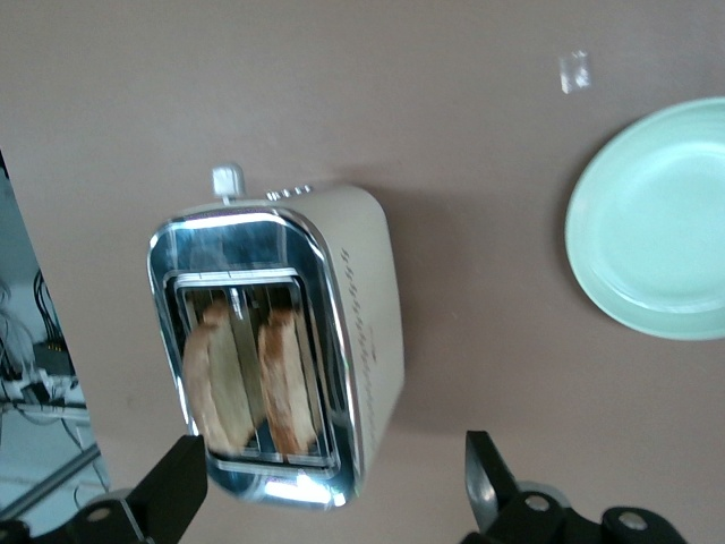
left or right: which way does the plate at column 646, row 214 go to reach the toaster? left
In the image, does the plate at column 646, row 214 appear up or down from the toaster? up
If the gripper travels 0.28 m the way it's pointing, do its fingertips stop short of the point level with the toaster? no
